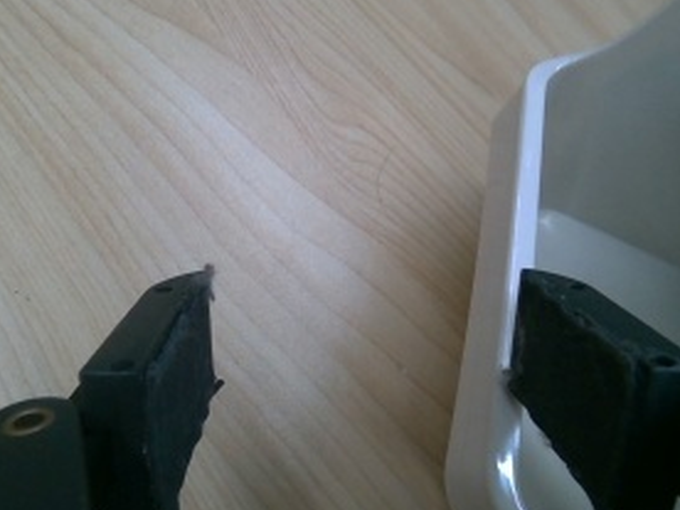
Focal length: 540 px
Q: I want to know how far the spot at pixel x=432, y=498 is from the camera. Tell me briefly.
A: About 16.5 cm.
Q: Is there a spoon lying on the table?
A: No, there is no spoon on the table.
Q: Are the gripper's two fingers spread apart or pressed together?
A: Spread apart
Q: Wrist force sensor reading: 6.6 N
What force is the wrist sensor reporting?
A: The wrist sensor is reporting a force of 6.6 N.
Q: Check which of the spot at pixel x=587, y=220 and the spot at pixel x=538, y=471 is farther from the camera. Answer in a sentence.
A: The spot at pixel x=587, y=220 lies farther out.
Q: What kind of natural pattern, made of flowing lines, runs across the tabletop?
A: Woodgrain
